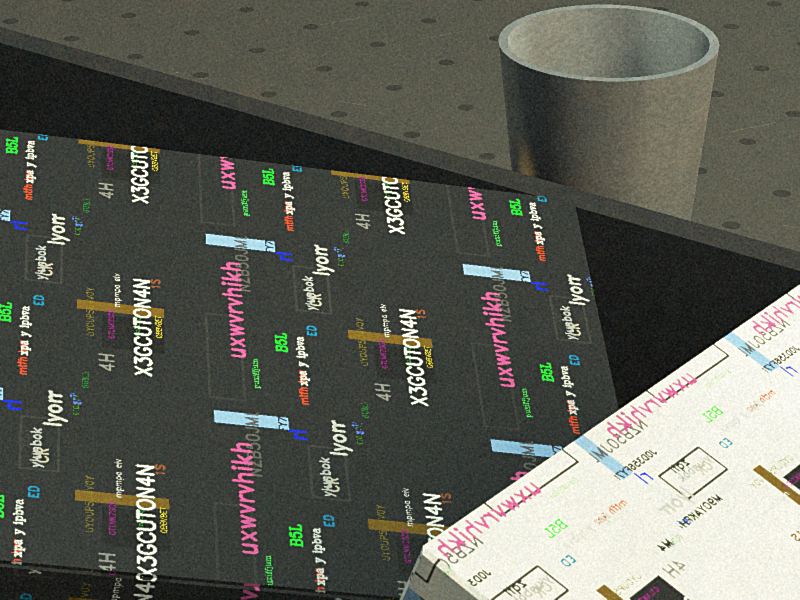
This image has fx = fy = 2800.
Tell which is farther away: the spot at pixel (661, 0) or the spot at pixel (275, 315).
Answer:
The spot at pixel (661, 0) is deeper.
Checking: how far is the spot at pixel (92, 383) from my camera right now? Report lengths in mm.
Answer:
I'd estimate 667 mm.
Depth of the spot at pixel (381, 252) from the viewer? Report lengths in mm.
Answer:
Depth: 731 mm.
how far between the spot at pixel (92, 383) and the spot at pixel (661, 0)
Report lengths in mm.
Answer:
Around 590 mm, point to point.
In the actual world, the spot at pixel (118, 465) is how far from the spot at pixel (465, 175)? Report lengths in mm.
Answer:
Around 226 mm, point to point.
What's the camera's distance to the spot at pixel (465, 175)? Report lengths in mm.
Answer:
It's about 842 mm away.
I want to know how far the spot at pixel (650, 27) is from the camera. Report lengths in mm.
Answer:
The spot at pixel (650, 27) sits about 911 mm away.
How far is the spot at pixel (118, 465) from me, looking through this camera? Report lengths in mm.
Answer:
647 mm.
